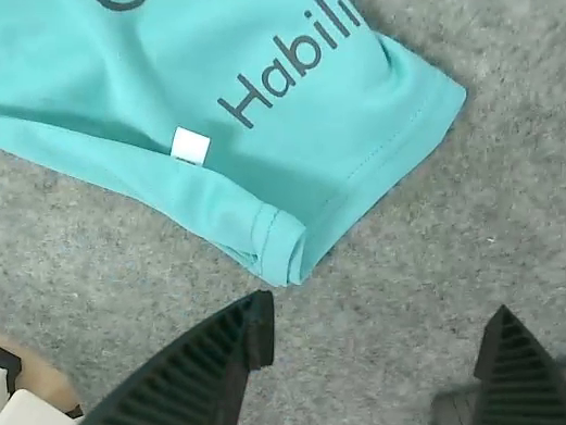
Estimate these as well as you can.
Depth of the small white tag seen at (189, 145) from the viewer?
20.2cm
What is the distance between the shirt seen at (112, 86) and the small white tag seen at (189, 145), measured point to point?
3.8cm
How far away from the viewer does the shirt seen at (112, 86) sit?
20.2cm
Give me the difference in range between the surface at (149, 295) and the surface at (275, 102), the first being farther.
3.5cm
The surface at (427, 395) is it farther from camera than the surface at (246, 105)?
Yes
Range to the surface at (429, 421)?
27.7cm
